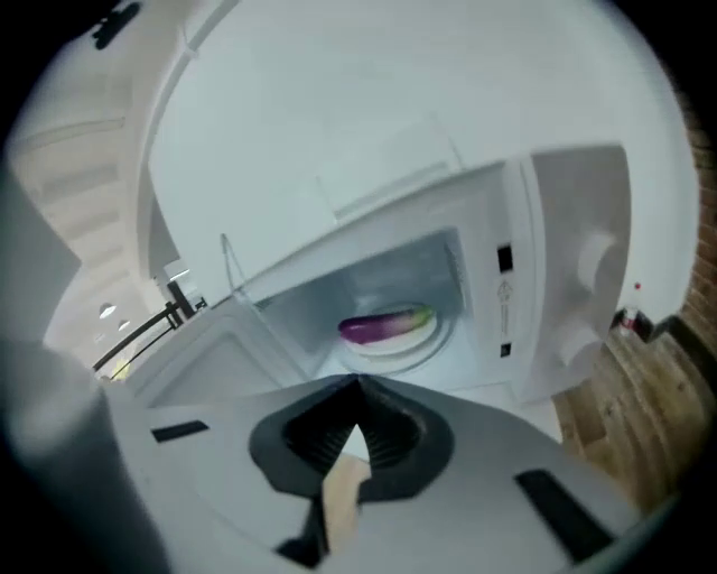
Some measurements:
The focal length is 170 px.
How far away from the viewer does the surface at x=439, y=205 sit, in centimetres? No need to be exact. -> 11
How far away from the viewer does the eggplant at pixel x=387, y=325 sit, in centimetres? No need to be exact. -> 27
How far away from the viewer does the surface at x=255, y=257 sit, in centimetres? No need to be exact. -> 64
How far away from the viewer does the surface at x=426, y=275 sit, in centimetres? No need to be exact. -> 39
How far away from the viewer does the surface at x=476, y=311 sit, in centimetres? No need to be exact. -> 14
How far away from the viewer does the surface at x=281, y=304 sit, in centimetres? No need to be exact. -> 28
